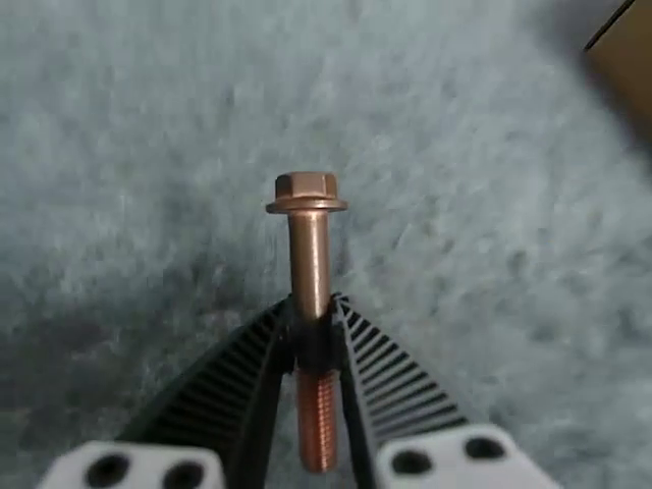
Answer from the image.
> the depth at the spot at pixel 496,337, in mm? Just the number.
189
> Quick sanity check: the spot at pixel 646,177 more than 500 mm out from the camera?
No
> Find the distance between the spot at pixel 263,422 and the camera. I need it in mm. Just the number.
94
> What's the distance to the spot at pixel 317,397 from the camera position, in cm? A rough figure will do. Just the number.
12
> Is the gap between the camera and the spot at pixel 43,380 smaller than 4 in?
No
